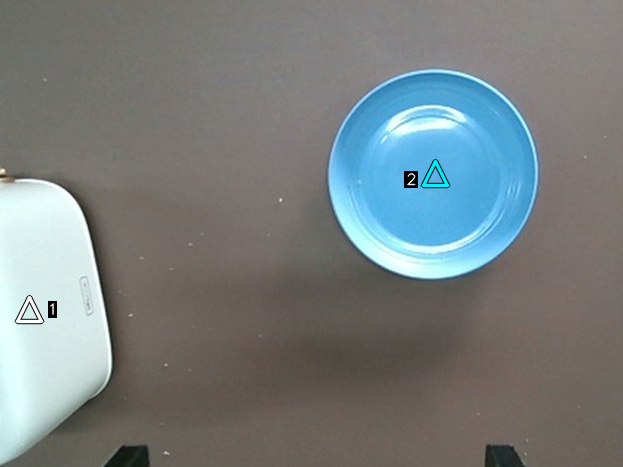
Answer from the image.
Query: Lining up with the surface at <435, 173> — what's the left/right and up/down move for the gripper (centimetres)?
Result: Right 8.7 centimetres; up 9.4 centimetres.
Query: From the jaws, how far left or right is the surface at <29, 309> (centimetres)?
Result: Left 25.3 centimetres.
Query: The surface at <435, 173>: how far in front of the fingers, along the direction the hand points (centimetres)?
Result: ~40.1 centimetres.
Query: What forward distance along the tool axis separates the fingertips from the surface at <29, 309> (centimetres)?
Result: ~28.8 centimetres.
